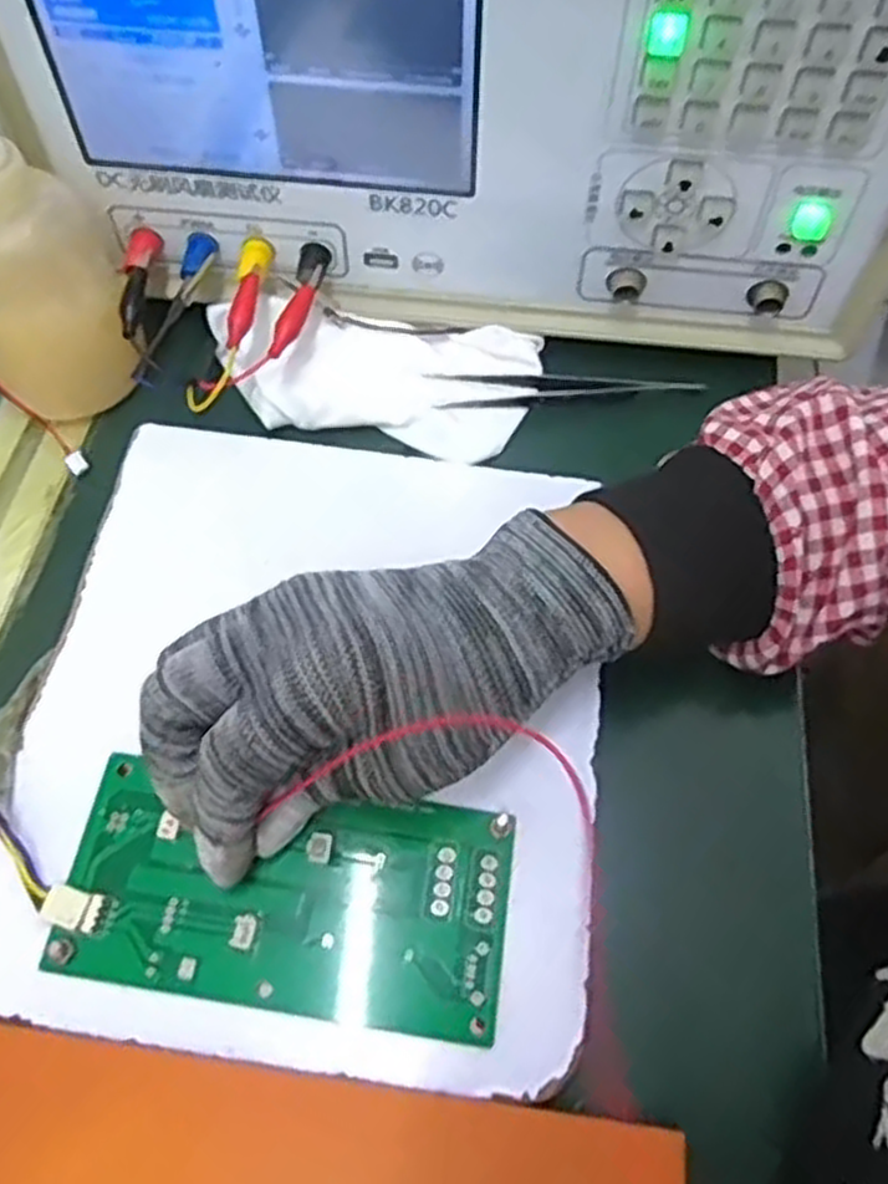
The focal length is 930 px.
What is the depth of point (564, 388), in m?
0.402
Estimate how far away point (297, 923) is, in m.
0.281
